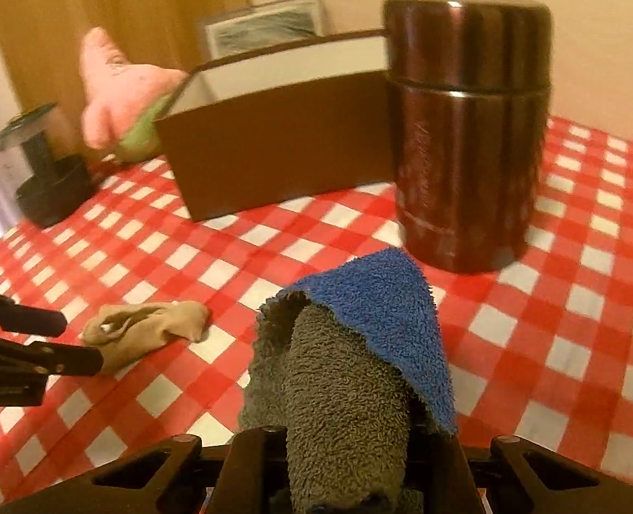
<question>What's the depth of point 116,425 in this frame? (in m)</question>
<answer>0.24 m</answer>
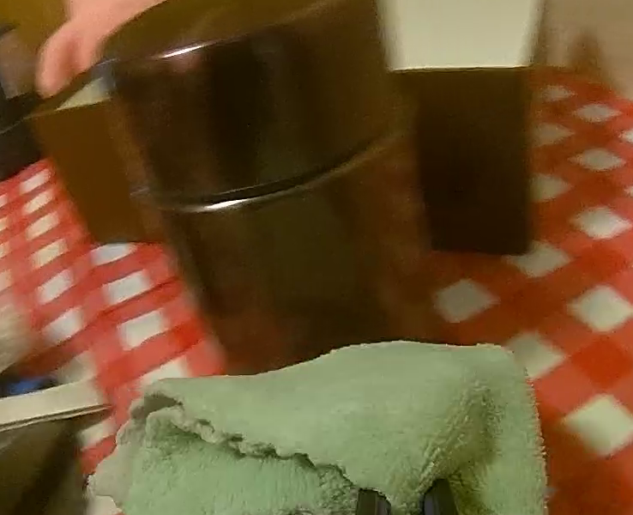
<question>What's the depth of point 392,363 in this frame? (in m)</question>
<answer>0.15 m</answer>
